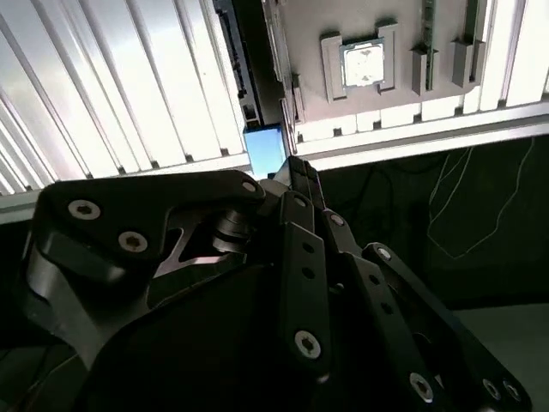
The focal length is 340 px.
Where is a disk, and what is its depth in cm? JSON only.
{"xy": [265, 153], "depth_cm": 18.6}
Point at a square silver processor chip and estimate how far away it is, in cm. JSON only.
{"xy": [364, 64], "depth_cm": 29.1}
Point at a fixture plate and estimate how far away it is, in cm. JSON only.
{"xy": [378, 93], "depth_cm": 31.4}
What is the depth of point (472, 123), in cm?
34.0
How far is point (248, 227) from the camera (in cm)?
11.4
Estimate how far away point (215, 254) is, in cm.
11.0
